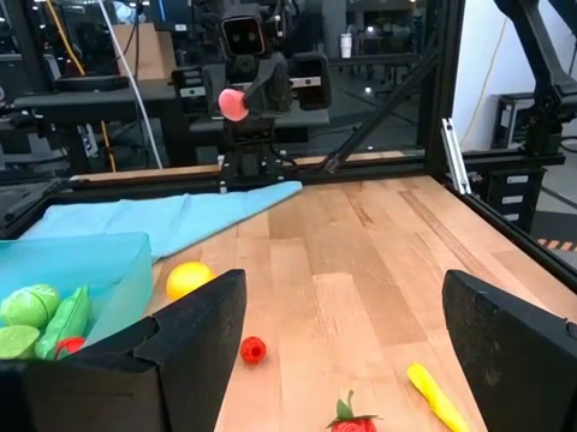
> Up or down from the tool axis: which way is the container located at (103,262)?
You'd move down.
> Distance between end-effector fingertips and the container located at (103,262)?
The container located at (103,262) is 42.4 centimeters away.
